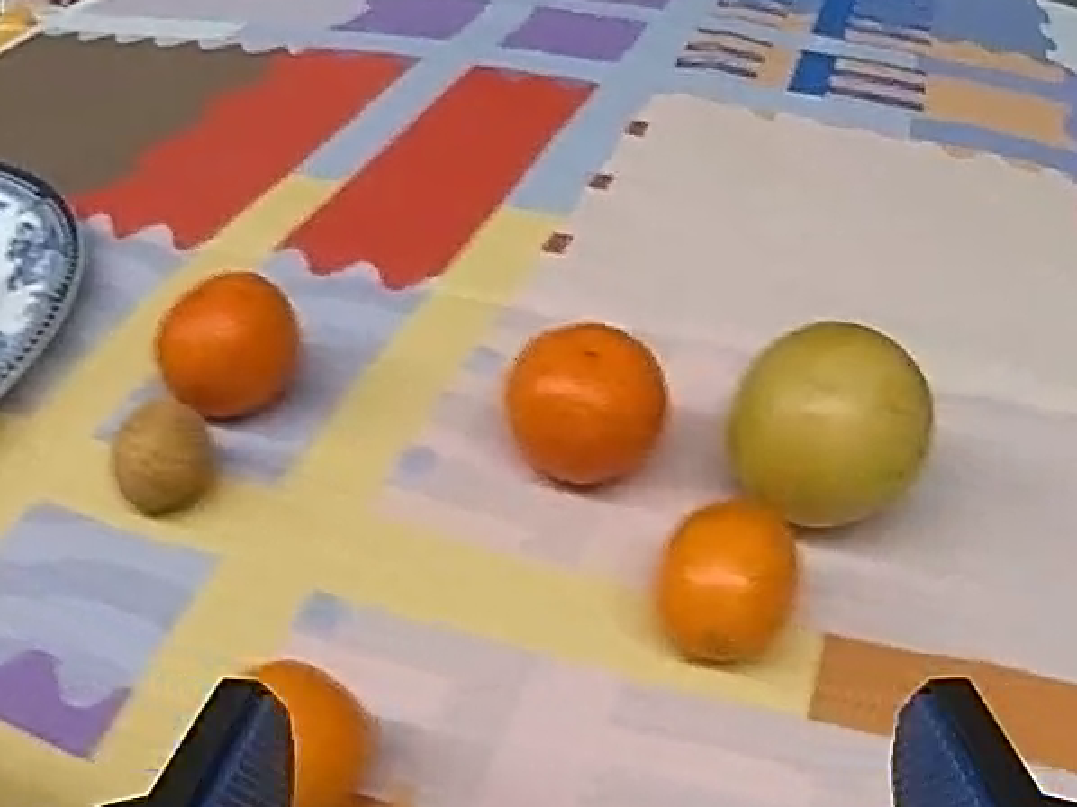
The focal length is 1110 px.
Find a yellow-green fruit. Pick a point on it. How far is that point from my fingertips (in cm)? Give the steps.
Where the fingertips would meet: pixel (603, 704), depth ≈ 12.9 cm
Yellow-green fruit: pixel (831, 418), depth ≈ 24.6 cm
Forward = object depth - fingertip depth = 24.6 - 12.9 = 11.7 cm
Right of the fingertips ≈ 5.2 cm
Down from the fingertips ≈ -3.2 cm
Straight-line distance = sqrt(forward^2 + right^2 + down^2) = sqrt(11.7^2 + 5.2^2 + (-3.2)^2) = 13.2 cm
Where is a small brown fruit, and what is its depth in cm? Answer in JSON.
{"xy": [161, 444], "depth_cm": 25.6}
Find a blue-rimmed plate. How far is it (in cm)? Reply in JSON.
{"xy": [11, 256], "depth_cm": 34.5}
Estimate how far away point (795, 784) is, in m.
0.214
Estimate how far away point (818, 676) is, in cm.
23.7
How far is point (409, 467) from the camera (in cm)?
28.4
